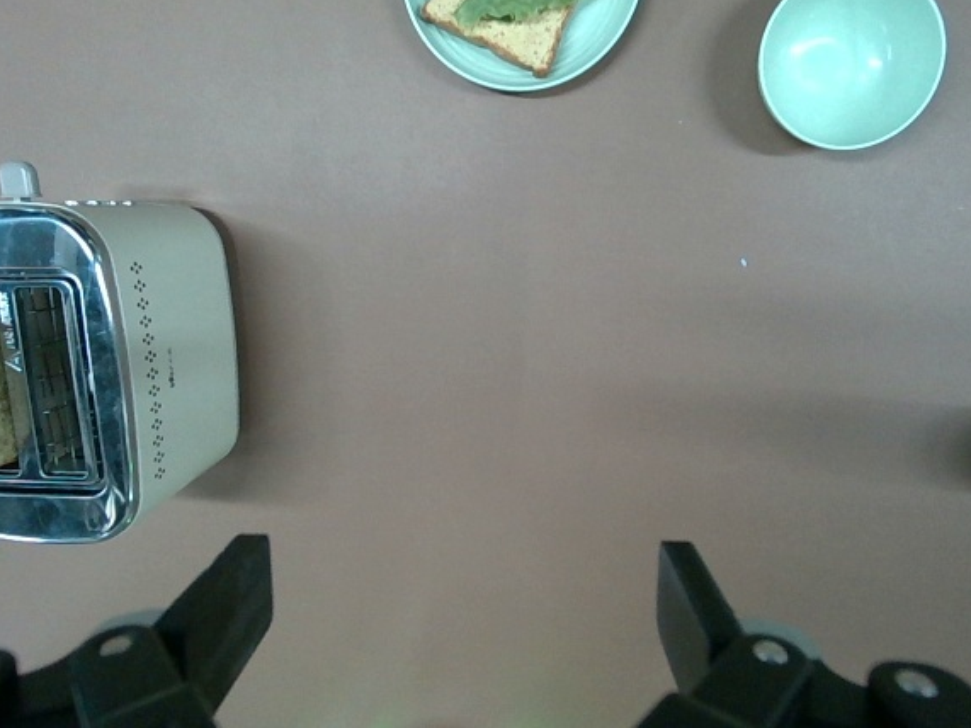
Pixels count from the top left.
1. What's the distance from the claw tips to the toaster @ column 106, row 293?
0.399 metres.
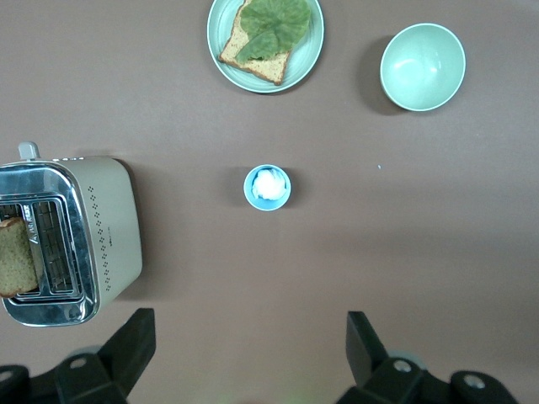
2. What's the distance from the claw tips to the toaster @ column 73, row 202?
0.406 metres.
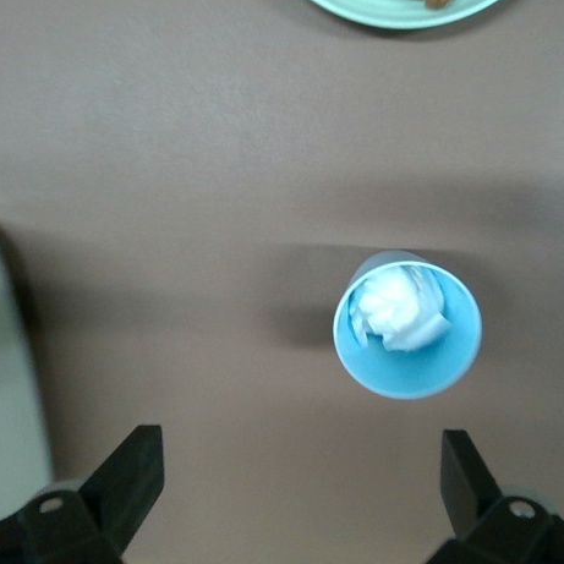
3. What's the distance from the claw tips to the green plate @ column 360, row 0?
0.249 metres.
